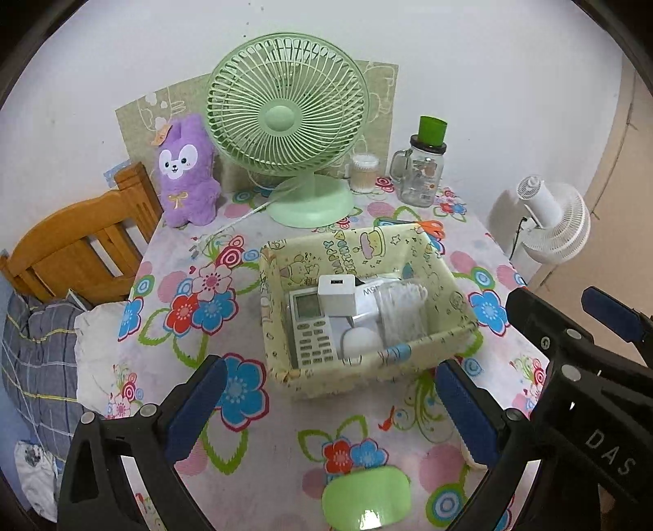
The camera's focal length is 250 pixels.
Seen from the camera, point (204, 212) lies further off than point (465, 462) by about 9.1 inches.
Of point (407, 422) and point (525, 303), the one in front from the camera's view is point (525, 303).
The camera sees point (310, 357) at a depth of 10.4 inches.
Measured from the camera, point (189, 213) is 16.6 inches away.
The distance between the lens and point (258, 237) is 16.7 inches.
